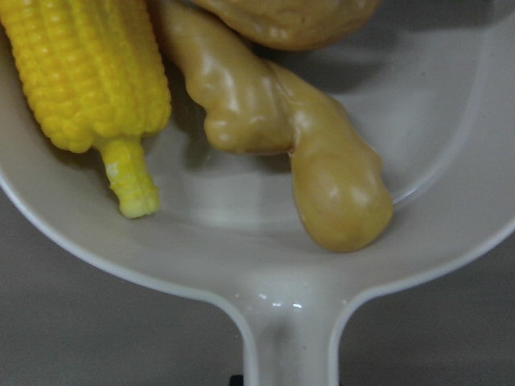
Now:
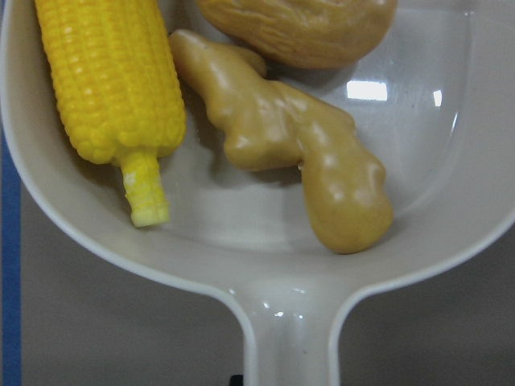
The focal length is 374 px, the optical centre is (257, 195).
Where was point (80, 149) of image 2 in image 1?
moved
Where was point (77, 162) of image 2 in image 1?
moved
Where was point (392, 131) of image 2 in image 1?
hidden
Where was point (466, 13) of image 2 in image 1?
out of view
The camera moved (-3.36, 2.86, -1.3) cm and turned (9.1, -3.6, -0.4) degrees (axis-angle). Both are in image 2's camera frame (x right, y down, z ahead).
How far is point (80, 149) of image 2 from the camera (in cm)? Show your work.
Same point in image 1: it moved, so can't triangulate
Depth ~ 15.3 cm
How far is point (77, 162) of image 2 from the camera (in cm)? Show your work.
Same point in image 1: it moved, so can't triangulate
Depth ~ 16.2 cm
